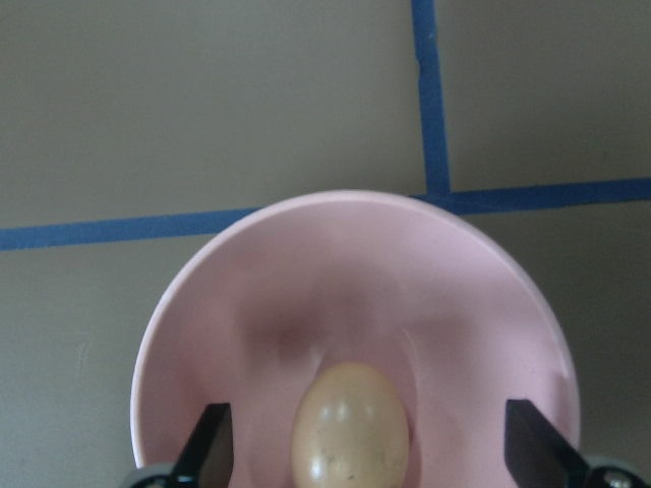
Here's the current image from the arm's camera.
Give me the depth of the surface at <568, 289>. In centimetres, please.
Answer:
Maybe 19.2 centimetres.
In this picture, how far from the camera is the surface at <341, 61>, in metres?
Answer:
Roughly 0.201 metres from the viewpoint.
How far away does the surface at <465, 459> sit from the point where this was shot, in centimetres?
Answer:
Roughly 16.8 centimetres from the viewpoint.
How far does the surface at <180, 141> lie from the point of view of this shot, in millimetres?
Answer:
Depth: 204 millimetres.
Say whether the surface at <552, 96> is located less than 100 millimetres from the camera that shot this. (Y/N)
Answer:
N.
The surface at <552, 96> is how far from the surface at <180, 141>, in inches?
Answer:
Just about 6.3 inches.
